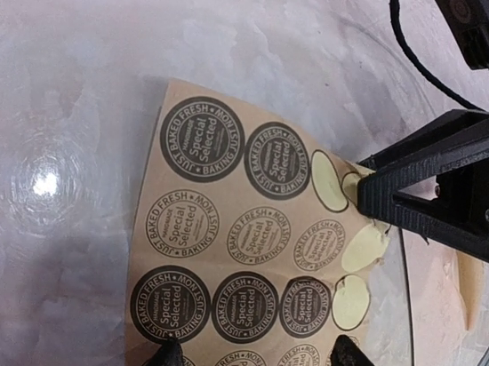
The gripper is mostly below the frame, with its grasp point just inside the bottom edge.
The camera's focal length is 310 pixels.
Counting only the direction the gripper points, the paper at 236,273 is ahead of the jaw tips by 0.023 meters.
